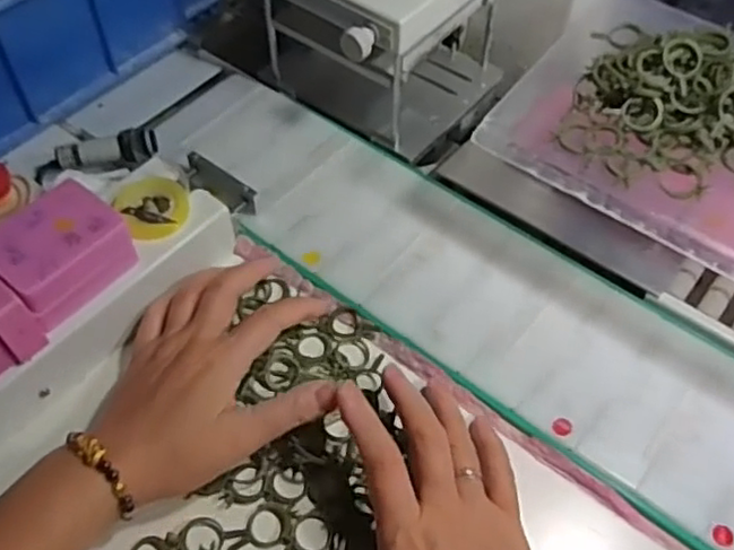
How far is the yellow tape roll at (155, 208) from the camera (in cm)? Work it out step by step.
Edges: (111, 205), (190, 205)
Actual size ~ 4.9 cm
Size in the image = 190 - 111 = 79 px
Focal length ~ 720 px
Depth = focal length * actual size / size in the image = 720 * 4.9 / 79 = 44.7 cm
